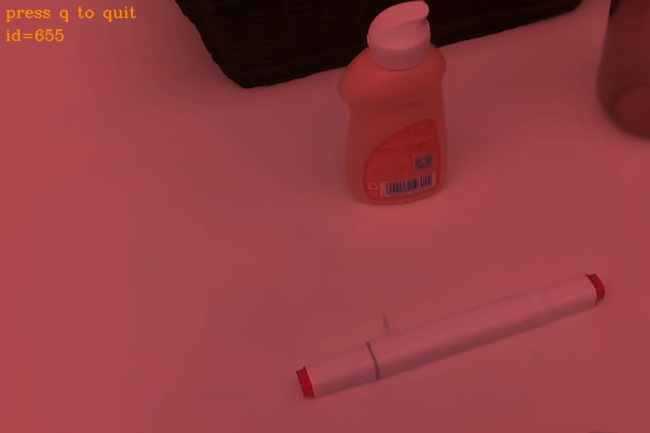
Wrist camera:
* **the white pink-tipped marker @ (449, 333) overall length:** 0.157 m
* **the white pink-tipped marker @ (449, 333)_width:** 0.017 m
